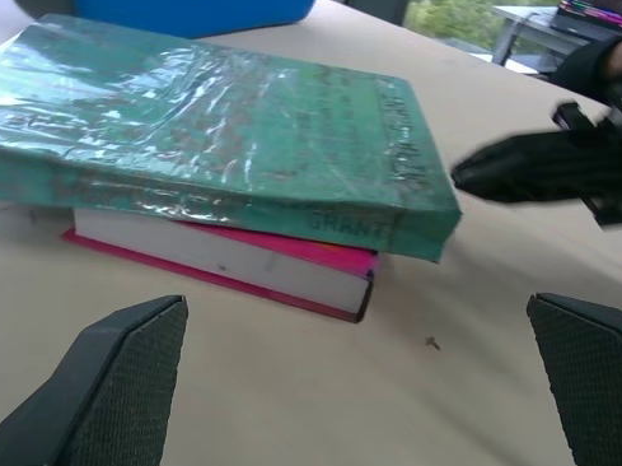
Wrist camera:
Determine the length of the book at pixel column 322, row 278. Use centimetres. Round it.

Around 14 centimetres, longest side.

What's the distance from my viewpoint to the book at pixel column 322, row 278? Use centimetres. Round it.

Around 22 centimetres.

